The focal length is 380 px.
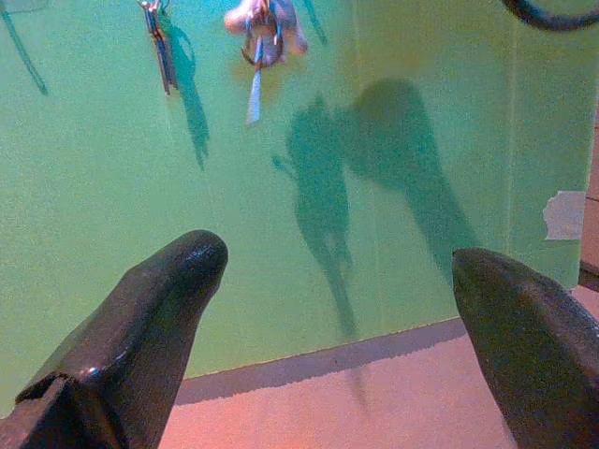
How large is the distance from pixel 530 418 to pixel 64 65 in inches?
11.01

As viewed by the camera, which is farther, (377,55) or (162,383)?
(377,55)

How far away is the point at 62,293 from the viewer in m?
0.271

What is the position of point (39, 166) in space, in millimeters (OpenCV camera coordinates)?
(-170, -36, 244)

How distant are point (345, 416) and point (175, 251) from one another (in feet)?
1.120

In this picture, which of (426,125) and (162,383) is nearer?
(162,383)

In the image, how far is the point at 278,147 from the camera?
27.0cm

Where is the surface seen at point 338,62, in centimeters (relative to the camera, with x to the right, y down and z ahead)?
(2.4, -10.9, 25.9)

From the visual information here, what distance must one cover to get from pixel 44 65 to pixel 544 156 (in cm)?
36.2

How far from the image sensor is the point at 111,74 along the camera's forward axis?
0.777 feet

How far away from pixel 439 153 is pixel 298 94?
11.8 cm

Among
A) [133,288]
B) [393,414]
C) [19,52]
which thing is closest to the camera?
[133,288]

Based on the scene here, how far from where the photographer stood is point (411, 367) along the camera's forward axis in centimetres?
35.9

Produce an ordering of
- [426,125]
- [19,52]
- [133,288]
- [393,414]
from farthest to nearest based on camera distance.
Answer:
1. [393,414]
2. [426,125]
3. [19,52]
4. [133,288]

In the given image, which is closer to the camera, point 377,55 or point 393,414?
point 377,55

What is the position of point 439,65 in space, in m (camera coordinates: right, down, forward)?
(0.097, -0.113, 0.271)

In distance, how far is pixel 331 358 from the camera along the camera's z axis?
33.7 cm

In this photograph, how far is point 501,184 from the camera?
0.309m

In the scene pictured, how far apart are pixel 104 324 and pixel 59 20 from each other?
23.7 cm

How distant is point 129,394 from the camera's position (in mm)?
61

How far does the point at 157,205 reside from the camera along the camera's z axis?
0.872 ft

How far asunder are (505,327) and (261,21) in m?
0.234

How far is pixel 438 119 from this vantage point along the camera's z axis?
28.4cm
